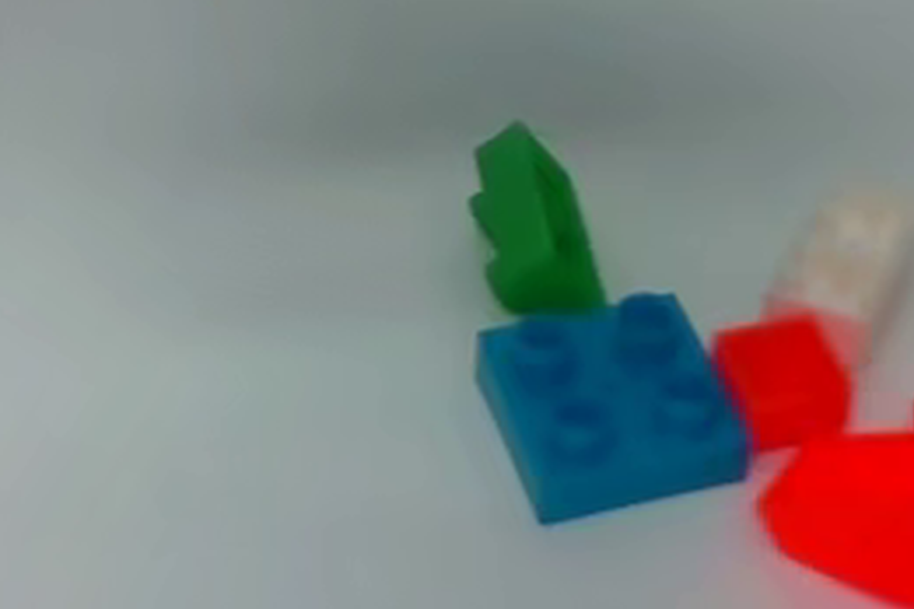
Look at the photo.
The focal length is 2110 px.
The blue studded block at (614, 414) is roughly 3.1 cm across.
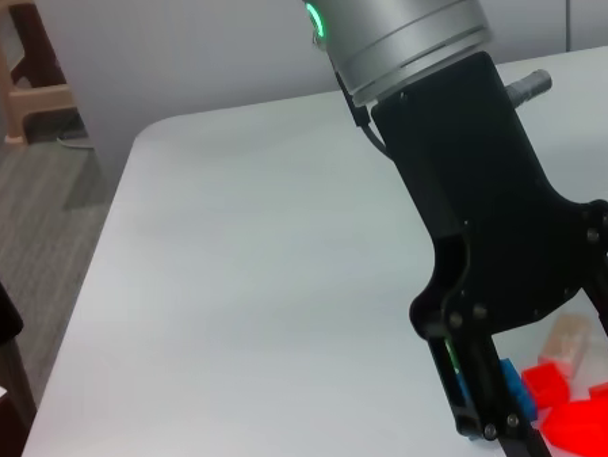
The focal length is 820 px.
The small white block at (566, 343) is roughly 1.8 cm across.
